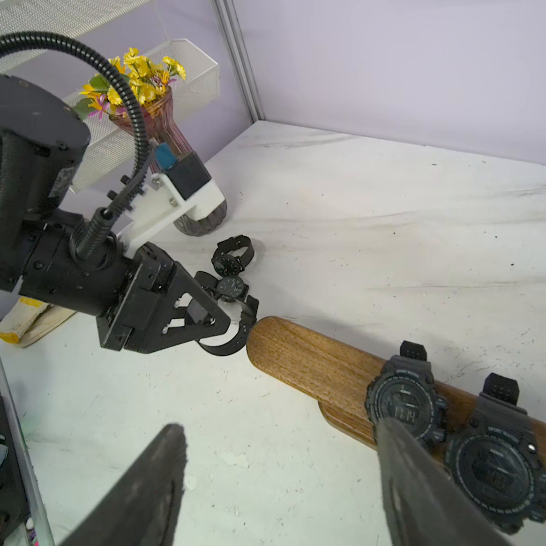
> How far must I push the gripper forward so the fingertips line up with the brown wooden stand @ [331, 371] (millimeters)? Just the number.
132
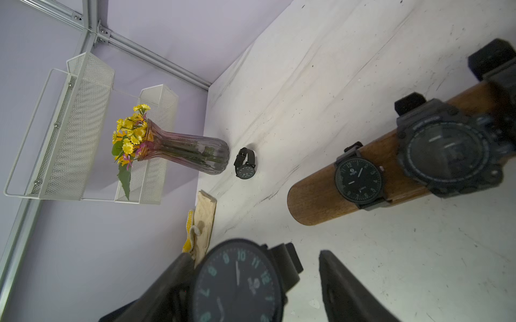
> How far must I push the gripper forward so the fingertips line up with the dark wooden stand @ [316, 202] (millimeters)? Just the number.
98
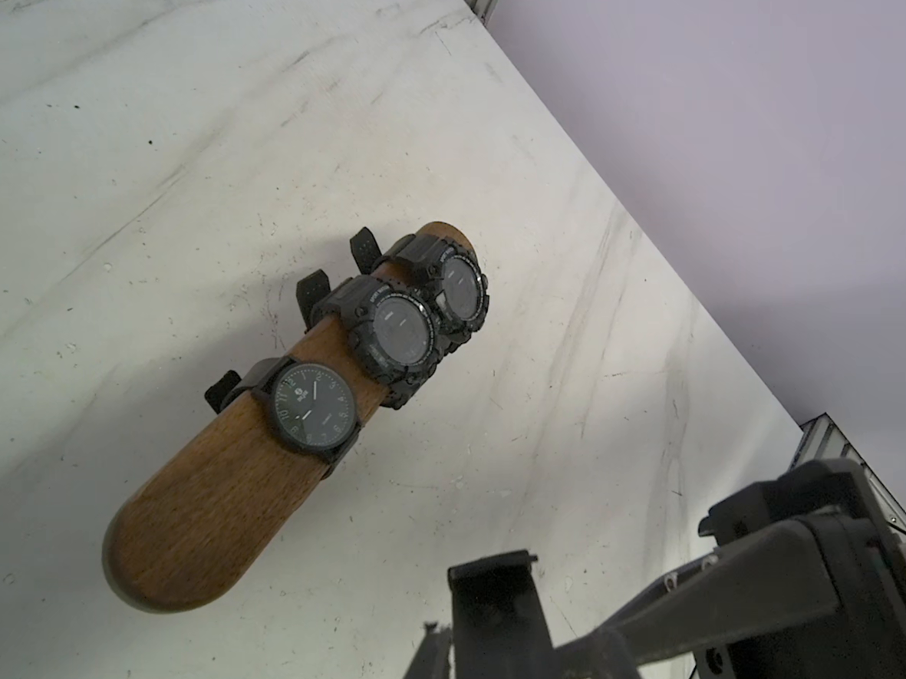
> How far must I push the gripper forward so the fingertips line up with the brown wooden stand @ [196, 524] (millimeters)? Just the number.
90
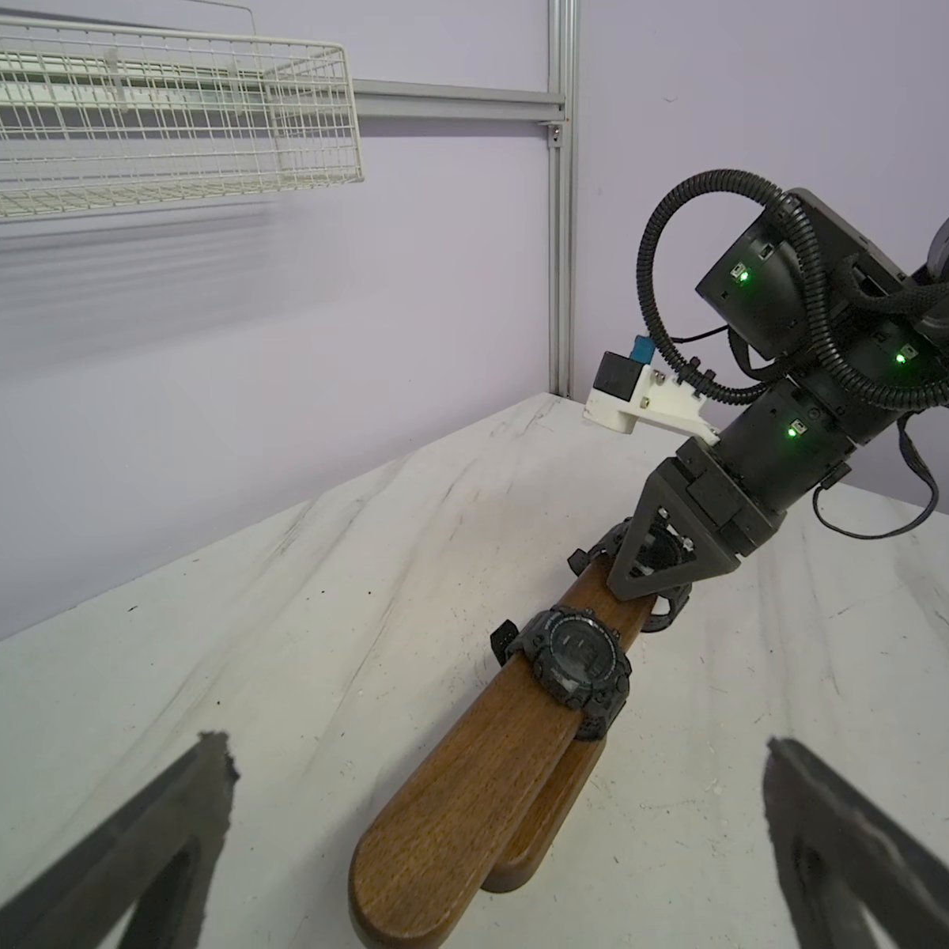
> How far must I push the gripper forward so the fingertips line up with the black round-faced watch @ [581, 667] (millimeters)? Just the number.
149
